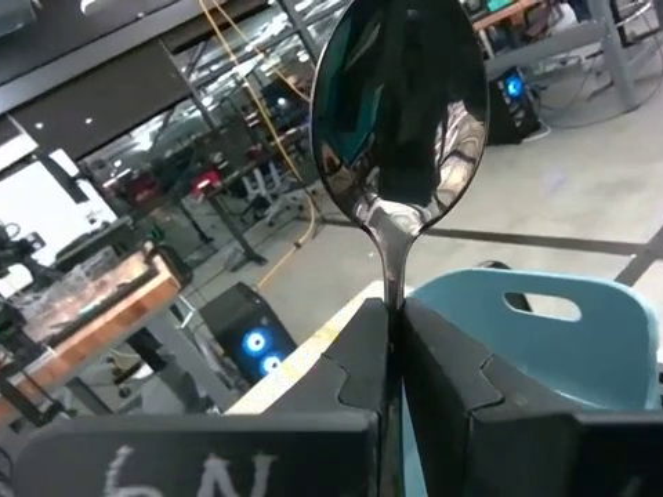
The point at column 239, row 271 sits 406 centimetres from the camera.
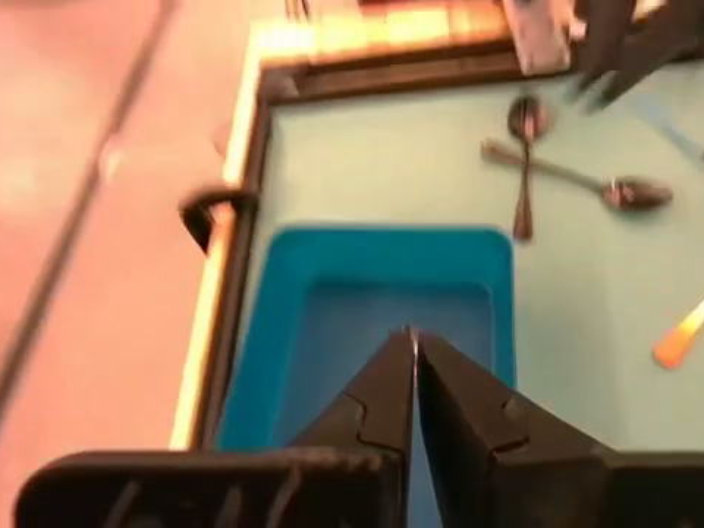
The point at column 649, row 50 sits 13 centimetres from the camera.
